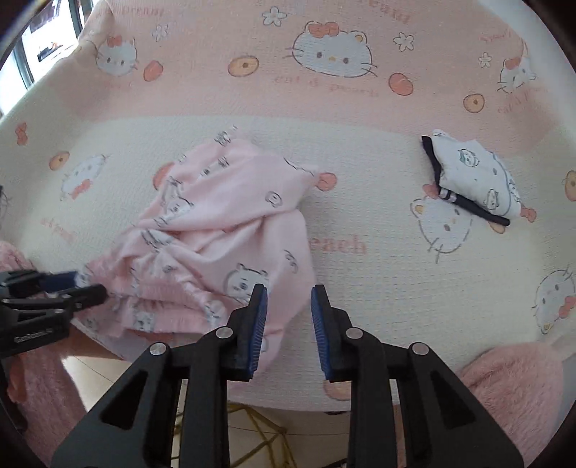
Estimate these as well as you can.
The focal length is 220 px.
Q: Need depth of the cartoon-print blanket near x=378, y=230 from the camera. A rough figure will do.
A: 9 inches.
Q: How far is the spot at pixel x=371, y=282 from me, looking through this camera? A rough figure will do.
A: 8 inches.
Q: What's the depth to the spot at pixel x=351, y=238? A rough figure will do.
A: 9 inches.
Q: Depth to the folded white garment near x=472, y=176, please. A rough figure will do.
A: 9 inches.
Q: What distance is the spot at pixel x=257, y=61 from the camera at? A rough figure will do.
A: 14 inches.
Q: Which is the more distant of the spot at pixel x=310, y=199 and the spot at pixel x=299, y=143?
A: The spot at pixel x=299, y=143.
